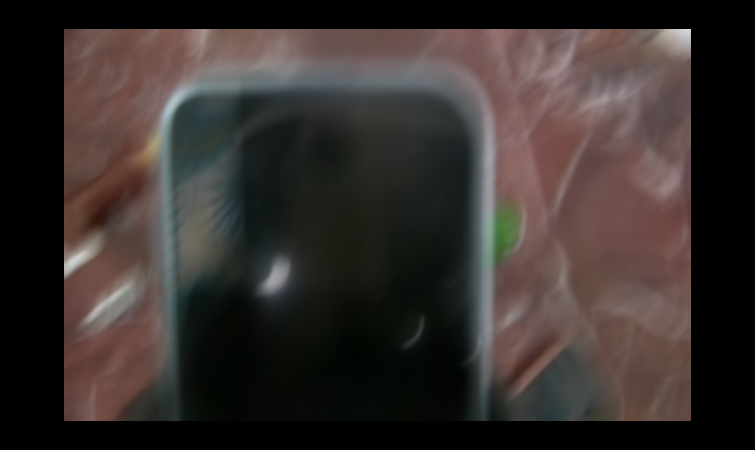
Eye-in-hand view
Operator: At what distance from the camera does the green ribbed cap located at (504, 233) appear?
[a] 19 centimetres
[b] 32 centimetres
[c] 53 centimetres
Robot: [b]
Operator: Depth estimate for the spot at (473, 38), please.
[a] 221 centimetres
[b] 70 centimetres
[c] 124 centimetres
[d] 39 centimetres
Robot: [d]
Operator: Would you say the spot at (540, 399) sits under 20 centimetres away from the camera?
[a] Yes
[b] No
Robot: [b]
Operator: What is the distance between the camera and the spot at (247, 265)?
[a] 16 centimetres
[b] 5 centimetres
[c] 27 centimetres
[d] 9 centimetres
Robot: [d]
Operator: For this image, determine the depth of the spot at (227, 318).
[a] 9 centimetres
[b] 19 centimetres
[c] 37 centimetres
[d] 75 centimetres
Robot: [a]
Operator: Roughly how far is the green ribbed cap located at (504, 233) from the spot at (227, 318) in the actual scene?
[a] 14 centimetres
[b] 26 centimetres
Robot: [b]
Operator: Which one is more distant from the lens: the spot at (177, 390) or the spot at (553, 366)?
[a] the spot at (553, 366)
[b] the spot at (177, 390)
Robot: [a]
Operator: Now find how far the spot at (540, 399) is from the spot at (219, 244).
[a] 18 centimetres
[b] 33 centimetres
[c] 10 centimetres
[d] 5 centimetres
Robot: [b]
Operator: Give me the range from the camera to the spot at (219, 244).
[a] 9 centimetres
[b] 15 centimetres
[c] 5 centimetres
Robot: [a]
